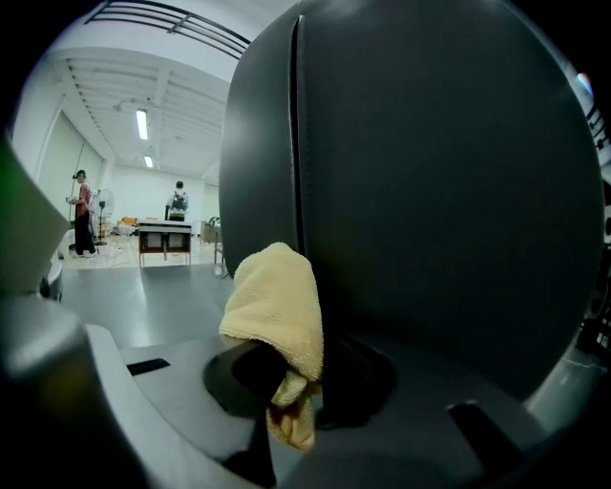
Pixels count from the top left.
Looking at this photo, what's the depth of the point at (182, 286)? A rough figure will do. ~88 cm.
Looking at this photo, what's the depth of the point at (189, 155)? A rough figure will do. ~326 cm.
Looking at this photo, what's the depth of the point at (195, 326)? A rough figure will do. ~55 cm.
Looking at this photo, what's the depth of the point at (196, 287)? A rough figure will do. ~93 cm.
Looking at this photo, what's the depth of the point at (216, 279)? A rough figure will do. ~117 cm.
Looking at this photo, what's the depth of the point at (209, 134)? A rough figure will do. ~248 cm.
